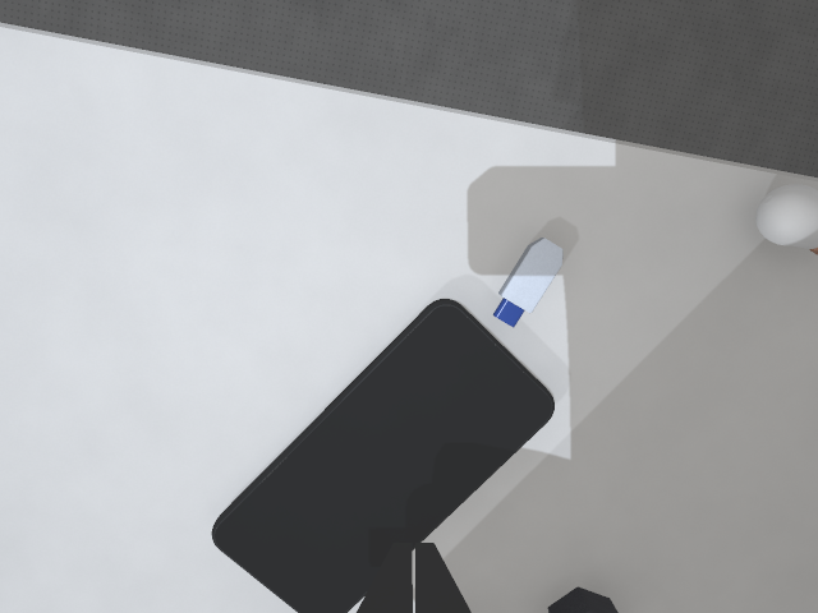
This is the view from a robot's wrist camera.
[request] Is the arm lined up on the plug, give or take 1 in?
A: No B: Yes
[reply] A: No
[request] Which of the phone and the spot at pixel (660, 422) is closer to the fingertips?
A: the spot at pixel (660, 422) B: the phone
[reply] B: the phone
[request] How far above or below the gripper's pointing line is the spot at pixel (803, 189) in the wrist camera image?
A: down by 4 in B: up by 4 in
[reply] B: up by 4 in
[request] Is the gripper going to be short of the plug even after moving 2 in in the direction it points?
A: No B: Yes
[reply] B: Yes
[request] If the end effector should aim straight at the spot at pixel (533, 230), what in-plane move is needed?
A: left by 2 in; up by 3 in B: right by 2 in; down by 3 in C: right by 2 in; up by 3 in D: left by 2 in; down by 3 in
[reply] C: right by 2 in; up by 3 in
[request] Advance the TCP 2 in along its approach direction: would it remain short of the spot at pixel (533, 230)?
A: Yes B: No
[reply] A: Yes
